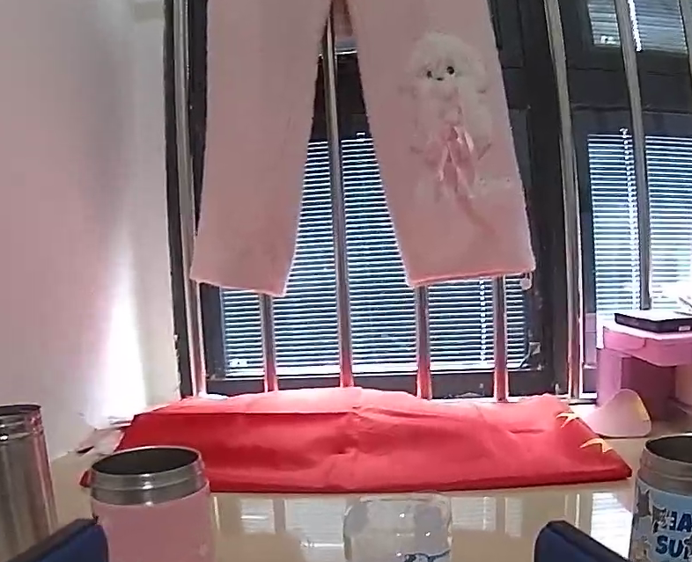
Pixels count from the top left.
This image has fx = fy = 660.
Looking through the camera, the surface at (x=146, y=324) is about 123.4 centimeters away.
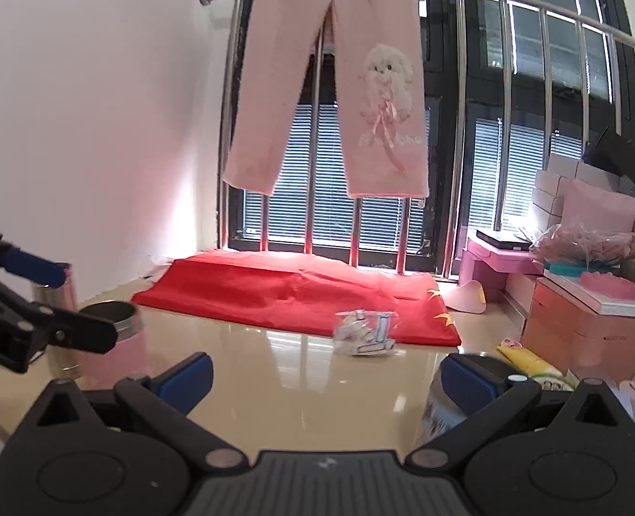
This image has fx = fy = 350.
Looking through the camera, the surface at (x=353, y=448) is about 31.5 centimeters away.
